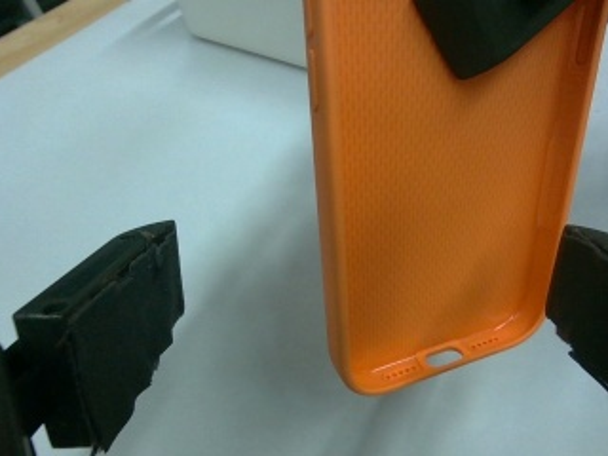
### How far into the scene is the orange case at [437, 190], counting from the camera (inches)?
4 inches

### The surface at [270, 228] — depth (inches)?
9 inches

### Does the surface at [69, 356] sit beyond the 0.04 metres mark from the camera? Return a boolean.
True

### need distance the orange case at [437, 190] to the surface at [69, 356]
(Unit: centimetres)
9 centimetres

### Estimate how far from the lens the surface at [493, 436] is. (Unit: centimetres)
17 centimetres

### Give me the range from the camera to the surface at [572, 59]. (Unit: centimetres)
10 centimetres

